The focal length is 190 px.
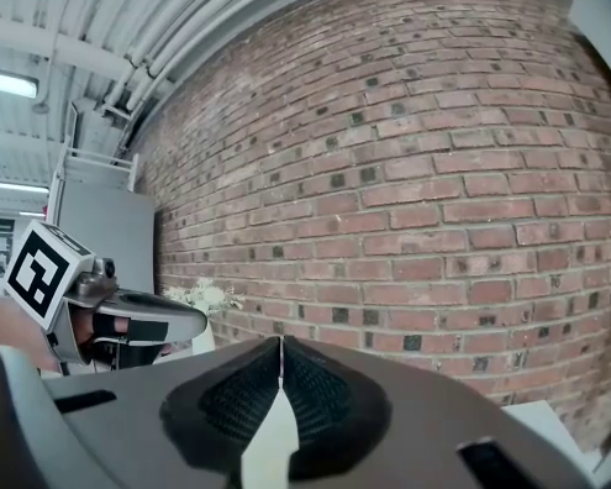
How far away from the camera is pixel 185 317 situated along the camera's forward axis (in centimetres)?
14.5

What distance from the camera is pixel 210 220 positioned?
68.6 cm

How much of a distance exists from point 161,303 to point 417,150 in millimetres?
554

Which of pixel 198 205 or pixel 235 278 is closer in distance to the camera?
pixel 235 278

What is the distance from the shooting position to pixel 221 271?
646mm

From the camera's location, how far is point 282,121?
21.85 inches

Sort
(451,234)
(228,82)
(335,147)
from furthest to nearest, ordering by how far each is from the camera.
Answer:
(228,82), (335,147), (451,234)

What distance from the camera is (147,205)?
0.776 metres

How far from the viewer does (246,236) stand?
598 mm

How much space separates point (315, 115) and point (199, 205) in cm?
58.8

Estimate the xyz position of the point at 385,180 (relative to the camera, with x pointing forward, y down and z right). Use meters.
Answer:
(0.424, -0.151, 0.195)

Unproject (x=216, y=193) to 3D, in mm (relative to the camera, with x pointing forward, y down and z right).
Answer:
(676, -206, -352)

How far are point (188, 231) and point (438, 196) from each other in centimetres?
92.3

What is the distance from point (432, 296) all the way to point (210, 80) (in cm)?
140.9

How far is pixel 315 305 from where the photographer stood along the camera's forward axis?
488mm

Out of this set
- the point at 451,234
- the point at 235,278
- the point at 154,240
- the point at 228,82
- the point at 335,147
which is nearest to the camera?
the point at 451,234

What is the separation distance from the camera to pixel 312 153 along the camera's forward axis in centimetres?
50.5

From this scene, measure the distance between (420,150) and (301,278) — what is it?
44.2 cm

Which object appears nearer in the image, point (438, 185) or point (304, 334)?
point (438, 185)

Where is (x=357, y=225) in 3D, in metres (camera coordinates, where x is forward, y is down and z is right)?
(0.449, -0.046, 0.126)

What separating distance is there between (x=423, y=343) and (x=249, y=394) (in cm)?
45.0

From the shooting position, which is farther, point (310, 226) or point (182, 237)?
point (182, 237)

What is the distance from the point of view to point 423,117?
14.89 inches
